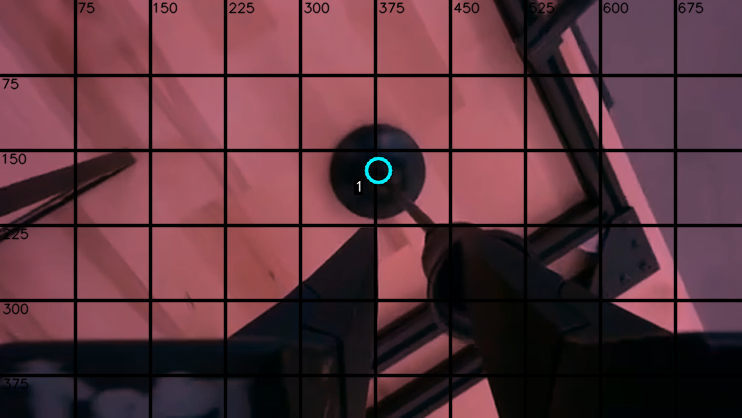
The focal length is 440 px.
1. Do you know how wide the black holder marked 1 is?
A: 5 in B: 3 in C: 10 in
B: 3 in
